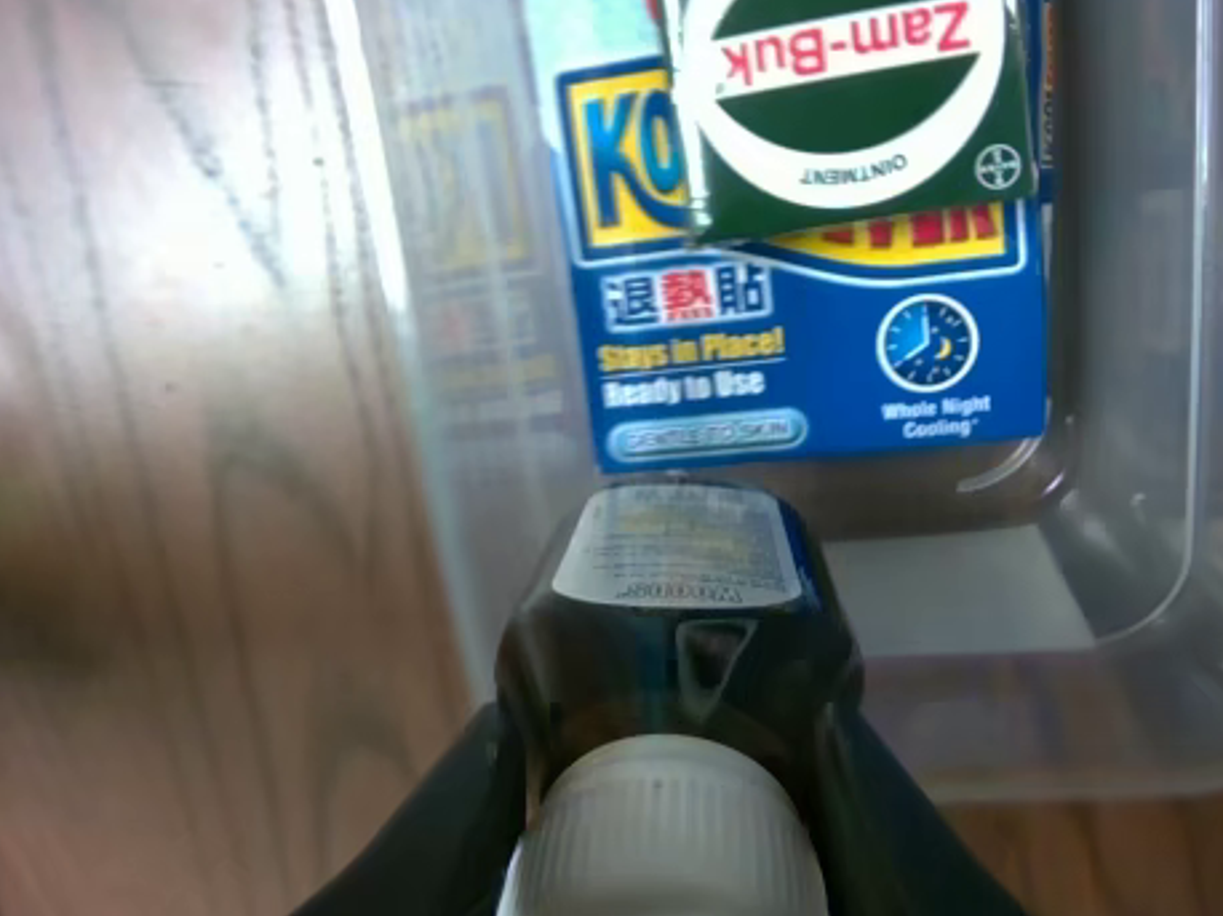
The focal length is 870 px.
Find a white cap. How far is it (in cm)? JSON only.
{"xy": [663, 847], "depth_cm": 7.0}
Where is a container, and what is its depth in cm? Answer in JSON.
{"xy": [1221, 60], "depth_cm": 18.7}
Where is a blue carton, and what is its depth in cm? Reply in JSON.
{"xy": [842, 340], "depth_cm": 19.1}
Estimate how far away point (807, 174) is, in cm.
15.9
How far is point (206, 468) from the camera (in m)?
0.27
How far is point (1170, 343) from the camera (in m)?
0.21
